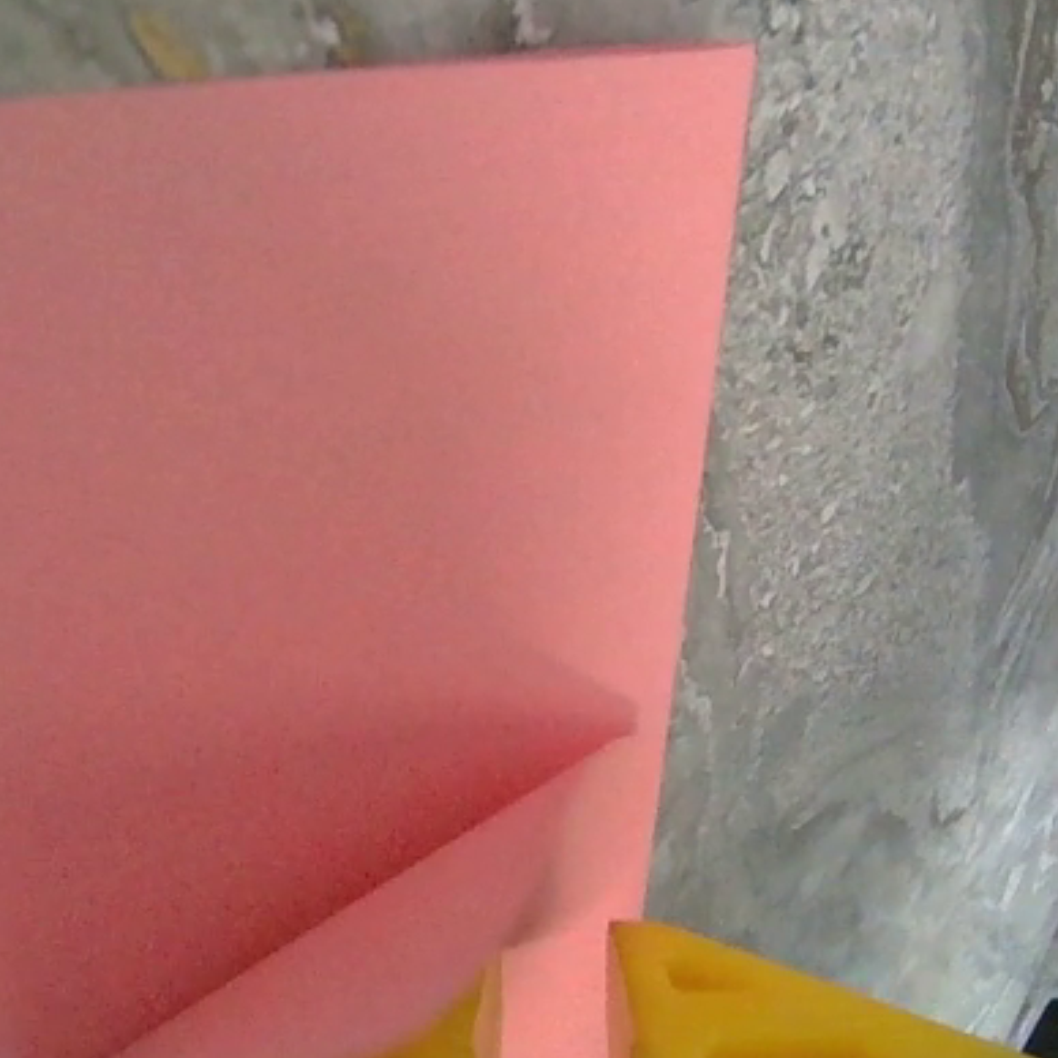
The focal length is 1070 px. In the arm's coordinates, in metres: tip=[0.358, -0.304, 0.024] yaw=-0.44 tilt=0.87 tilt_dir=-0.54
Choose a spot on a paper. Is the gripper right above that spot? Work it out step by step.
Paper: pixel (175, 481)
Going straight down, the gripper lands at: (485, 939)
Gap right in the image ≈ -0.022 m
Gap up in the image ≈ 0.054 m
Image right, in the arm's axes = (cos(yaw), sin(yaw)) = (cos(-0.44), sin(-0.44)) = (0.905, -0.426)
Image up, in the arm's axes = (-sin(yaw), cos(yaw)) = (0.426, 0.905)
Move = gap right · image right + gap up · image up = -0.022 · (0.905, -0.426) + 0.054 · (0.426, 0.905) = (0.003, 0.058) m
Goal = tip + move = (0.358, -0.304) + (0.003, 0.058) = (0.361, -0.246) m
Distance to move = √(0.003² + 0.058²) = 0.058 m
Lined up (within 0.02 m)? 0.058 ≥ 0.02, so no
